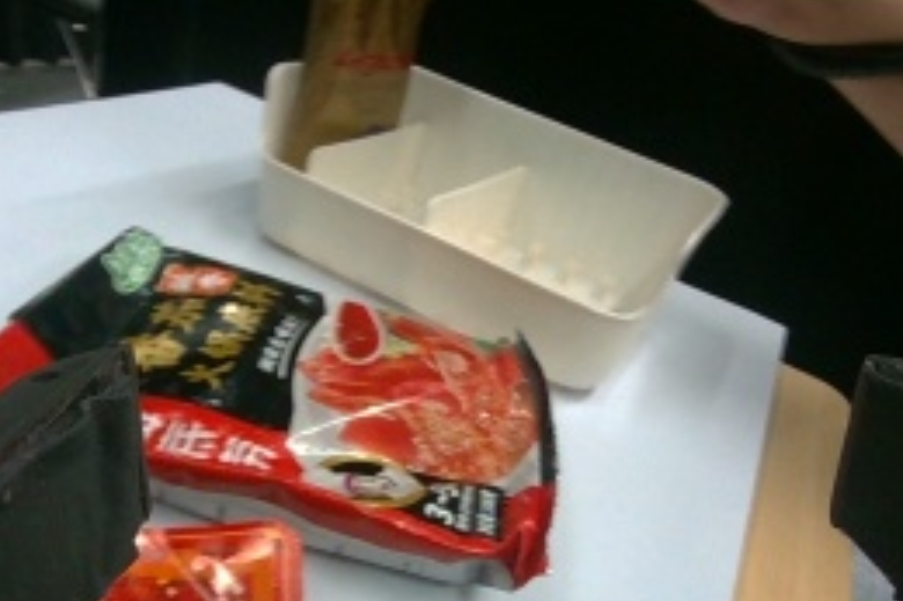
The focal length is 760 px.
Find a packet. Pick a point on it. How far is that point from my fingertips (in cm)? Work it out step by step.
Where the fingertips would meet: pixel (484, 408), depth ≈ 11.4 cm
Packet: pixel (352, 422), depth ≈ 27.4 cm
Ahead = object depth - fingertip depth = 27.4 - 11.4 = 16.0 cm
Right of the fingertips ≈ -3.4 cm
Down from the fingertips ≈ 1.5 cm
Straight-line distance = sqrt(ahead^2 + right^2 + down^2) = sqrt(16.0^2 + (-3.4)^2 + 1.5^2) = 16.4 cm
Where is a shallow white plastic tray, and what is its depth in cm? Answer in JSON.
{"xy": [526, 231], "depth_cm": 48.5}
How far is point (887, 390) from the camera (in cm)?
8.4
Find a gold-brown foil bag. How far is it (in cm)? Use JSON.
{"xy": [355, 81], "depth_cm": 41.7}
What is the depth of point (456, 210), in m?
0.40
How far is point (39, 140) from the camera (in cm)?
46.7
